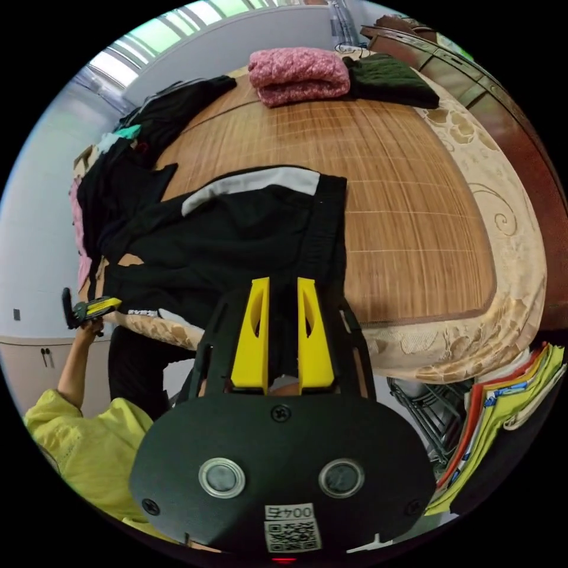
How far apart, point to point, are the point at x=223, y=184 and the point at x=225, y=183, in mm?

7

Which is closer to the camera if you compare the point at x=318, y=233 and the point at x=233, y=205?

point at x=318, y=233

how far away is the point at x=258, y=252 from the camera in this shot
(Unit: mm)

292

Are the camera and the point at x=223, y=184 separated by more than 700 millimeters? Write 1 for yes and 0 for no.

0

